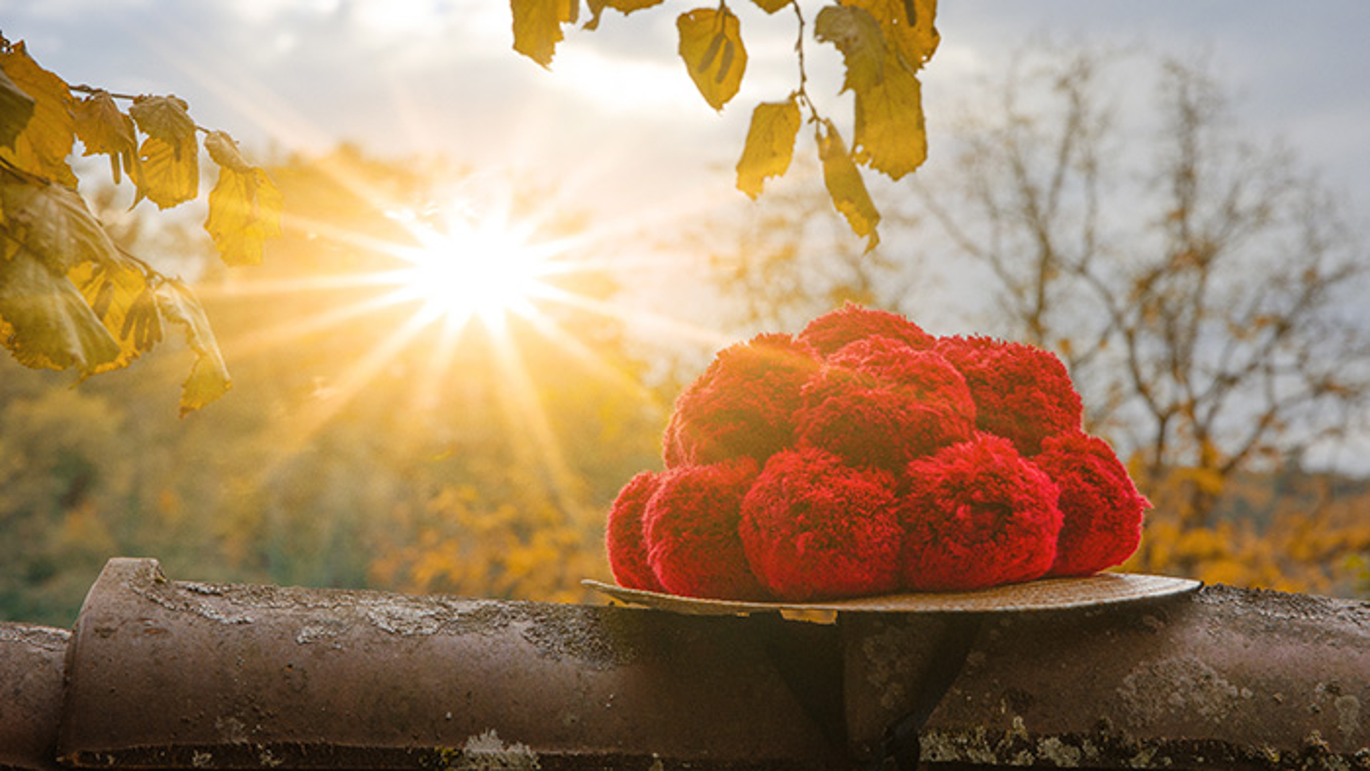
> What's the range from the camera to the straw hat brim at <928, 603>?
0.704 m
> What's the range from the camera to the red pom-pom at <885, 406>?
0.751 m
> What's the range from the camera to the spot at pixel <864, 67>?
0.658 m
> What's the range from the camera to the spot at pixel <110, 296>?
0.761 m
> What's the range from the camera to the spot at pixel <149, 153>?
0.787 m
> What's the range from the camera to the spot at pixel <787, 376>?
0.789 m
